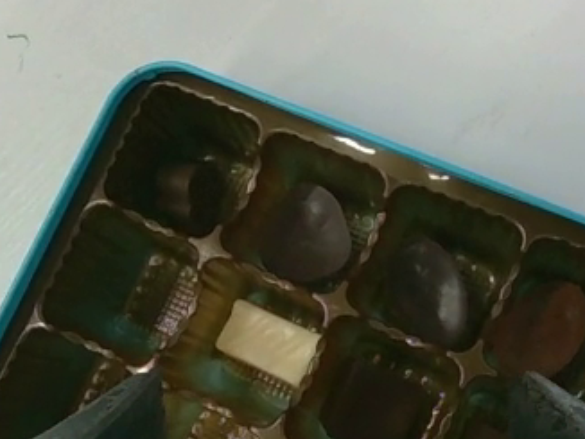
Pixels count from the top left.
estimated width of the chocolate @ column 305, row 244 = 2.7 cm.
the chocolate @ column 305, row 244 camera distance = 23.6 cm.
